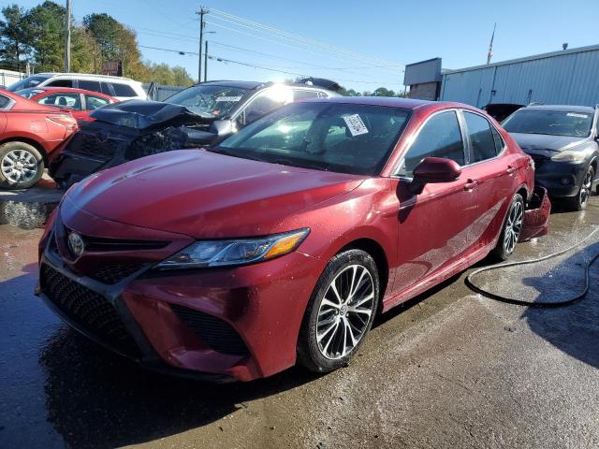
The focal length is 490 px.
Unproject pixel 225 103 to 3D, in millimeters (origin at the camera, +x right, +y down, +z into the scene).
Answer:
(-983, -1602, 6504)

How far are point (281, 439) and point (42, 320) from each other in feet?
6.24

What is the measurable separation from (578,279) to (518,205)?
0.92m

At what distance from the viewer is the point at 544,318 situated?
390 cm

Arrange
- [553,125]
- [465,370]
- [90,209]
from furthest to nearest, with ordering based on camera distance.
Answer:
1. [553,125]
2. [465,370]
3. [90,209]

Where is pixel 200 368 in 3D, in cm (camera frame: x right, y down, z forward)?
(-45, 65, 224)

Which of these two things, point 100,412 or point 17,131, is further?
point 17,131

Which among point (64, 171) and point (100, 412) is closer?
point (100, 412)

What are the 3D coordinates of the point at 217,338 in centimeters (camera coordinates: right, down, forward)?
(-38, 52, 227)

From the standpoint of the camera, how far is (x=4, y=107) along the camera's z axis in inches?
269

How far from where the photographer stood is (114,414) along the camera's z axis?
237 centimetres

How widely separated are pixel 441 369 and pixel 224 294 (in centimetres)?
158

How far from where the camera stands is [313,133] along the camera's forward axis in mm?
3637

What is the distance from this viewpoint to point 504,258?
509 cm

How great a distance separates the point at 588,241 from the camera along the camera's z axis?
6270mm

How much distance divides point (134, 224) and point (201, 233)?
1.11ft

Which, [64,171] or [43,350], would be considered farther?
[64,171]

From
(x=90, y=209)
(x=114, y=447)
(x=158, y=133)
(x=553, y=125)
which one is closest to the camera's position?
(x=114, y=447)

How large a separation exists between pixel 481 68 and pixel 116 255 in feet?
85.7

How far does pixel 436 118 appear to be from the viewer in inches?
148

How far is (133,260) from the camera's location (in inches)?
88.5

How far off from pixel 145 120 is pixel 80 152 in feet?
3.10

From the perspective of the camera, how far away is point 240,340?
89.6 inches
